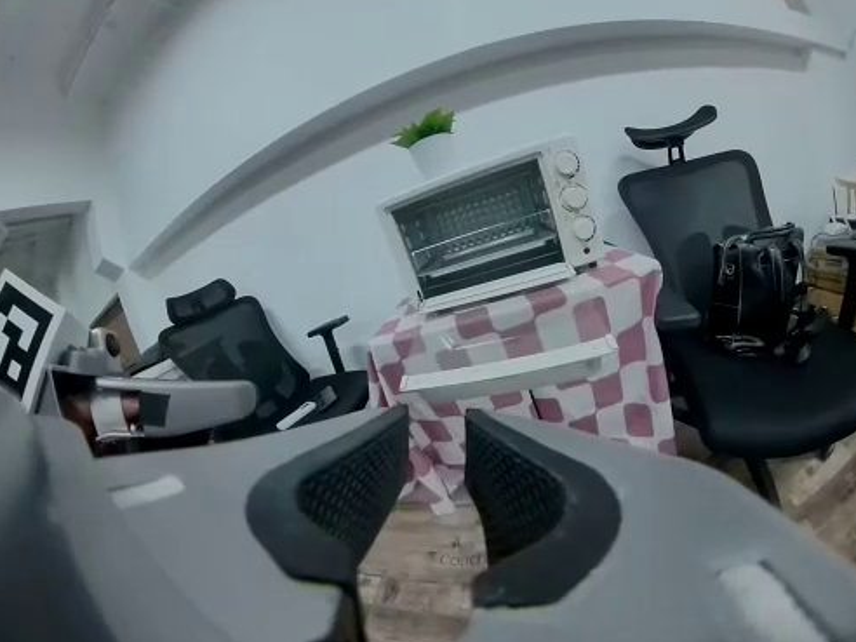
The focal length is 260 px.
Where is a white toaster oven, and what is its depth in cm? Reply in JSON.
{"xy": [508, 223], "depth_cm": 70.7}
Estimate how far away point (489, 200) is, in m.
0.705
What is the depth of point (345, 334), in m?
1.197
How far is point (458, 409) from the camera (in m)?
0.532
